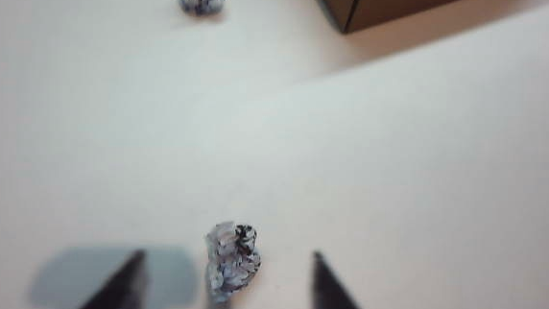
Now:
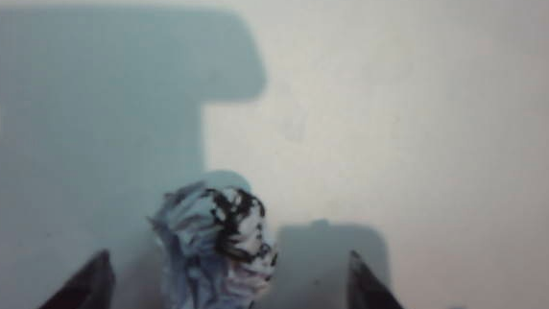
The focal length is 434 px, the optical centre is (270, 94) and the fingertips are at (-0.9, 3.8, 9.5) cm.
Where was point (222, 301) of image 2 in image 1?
[235, 274]
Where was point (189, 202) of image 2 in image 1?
[225, 227]
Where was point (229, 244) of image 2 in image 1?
[242, 242]
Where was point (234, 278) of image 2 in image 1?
[241, 263]
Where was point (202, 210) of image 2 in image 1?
[231, 230]
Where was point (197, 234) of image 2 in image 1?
[228, 242]
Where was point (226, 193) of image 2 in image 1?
[242, 224]
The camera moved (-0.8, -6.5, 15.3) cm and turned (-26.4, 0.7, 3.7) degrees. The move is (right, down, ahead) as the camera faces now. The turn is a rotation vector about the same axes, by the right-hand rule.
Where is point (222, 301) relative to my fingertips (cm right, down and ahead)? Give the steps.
In image 1: (235, 274)
Lens distortion: small
Without the rotation = (235, 274) rotated by (26.4, -0.7, -3.7) degrees = (237, 67)
Parallax in y = 67 − 301 = -234 px
Pixels from centre = 67 − 94 = -27 px
Depth = (focal length × move down − pixels from centre × move ahead) ÷ parallax = (434 × (-6.5) − (-27) × 15.3) ÷ (-234) = (-2821 − (-413.1)) ÷ (-234) = -2407.9 ÷ (-234) = 10.3 cm
Right of the camera = (x − centre x) × depth ÷ focal length = (222 − 270) × 10.3 ÷ 434 = -1.1 cm
Down from the camera = (y − centre y) × depth ÷ focal length = (301 − 94) × 10.3 ÷ 434 = 4.9 cm
Offset = (right, down, depth) − fingertips = (-1.1, 4.9, 10.3) − (-0.9, 3.8, 9.5) = (-0.2, 1.1, 0.8) cm
Is that point where the fingertips would close? maybe
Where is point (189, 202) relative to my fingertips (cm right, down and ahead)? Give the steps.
In image 1: (225, 227)
Lens distortion: small
Without the rotation = (225, 227) rotated by (26.4, -0.7, -3.7) degrees = (223, 25)
Parallax in y = 25 − 202 = -177 px
Pixels from centre = 25 − 94 = -69 px
Depth = (focal length × move down − pixels from centre × move ahead) ÷ parallax = (434 × (-6.5) − (-69) × 15.3) ÷ (-177) = (-2821 − (-1055.7)) ÷ (-177) = -1765.3 ÷ (-177) = 10.0 cm
Right of the camera = (x − centre x) × depth ÷ focal length = (189 − 270) × 10.0 ÷ 434 = -1.9 cm
Down from the camera = (y − centre y) × depth ÷ focal length = (202 − 94) × 10.0 ÷ 434 = 2.5 cm
Offset = (right, down, depth) − fingertips = (-1.9, 2.5, 10.0) − (-0.9, 3.8, 9.5) = (-1.0, -1.3, 0.5) cm
Is that point where the fingertips would close? maybe
